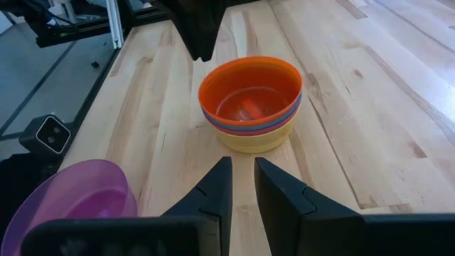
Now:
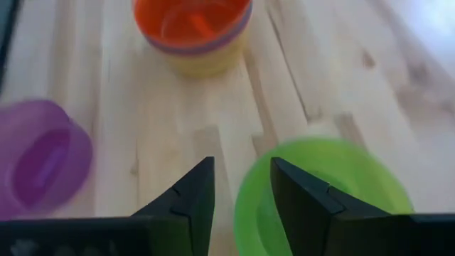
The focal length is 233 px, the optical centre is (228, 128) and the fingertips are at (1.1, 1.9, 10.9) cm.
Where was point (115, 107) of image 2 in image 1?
[164, 176]
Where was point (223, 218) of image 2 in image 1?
out of view
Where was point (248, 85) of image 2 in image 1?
[294, 164]
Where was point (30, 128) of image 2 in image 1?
[86, 184]
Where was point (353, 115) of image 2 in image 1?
[411, 207]
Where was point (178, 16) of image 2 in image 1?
[234, 99]
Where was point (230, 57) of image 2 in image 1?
[278, 139]
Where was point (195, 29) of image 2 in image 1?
[247, 112]
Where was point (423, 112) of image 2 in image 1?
out of view
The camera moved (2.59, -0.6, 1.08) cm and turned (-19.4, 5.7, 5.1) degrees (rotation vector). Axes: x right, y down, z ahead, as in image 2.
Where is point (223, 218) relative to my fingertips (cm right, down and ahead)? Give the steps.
In image 1: out of view, so can't triangulate
Depth ≈ 20.8 cm
Right of the camera = (x − centre x) × depth ÷ focal length = (223 − 228) × 20.8 ÷ 233 = -0.4 cm
Down from the camera = (y − centre y) × depth ÷ focal length = (218 − 128) × 20.8 ÷ 233 = 8.0 cm
Offset = (right, down, depth) − fingertips = (-0.4, 8.0, 20.8) − (1.1, 1.9, 10.9) = (-1.5, 6.1, 9.9) cm
Between the fingers? no
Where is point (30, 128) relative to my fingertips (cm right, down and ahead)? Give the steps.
In image 1: (86, 184)
Lens distortion: small
Without the rotation = (86, 184) rotated by (19.4, -5.7, -5.1) degrees = (60, 119)
Parallax in x = 60 − 30 = 30 px
Pixels from centre = 60 − 228 = -168 px
Depth = (focal length × move right − pixels from centre × move ahead) ÷ parallax = (233 × 2.59 − (-168) × 1.08) ÷ 30 = (603.47 − (-181.44)) ÷ 30 = 784.91 ÷ 30 = 26.2 cm
Right of the camera ≈ -22.6 cm
Down from the camera ≈ 0.0 cm
Offset = (right, down, depth) − fingertips = (-22.6, 0.0, 26.2) − (1.1, 1.9, 10.9) = (-23.7, -1.9, 15.3) cm
Between the fingers? no
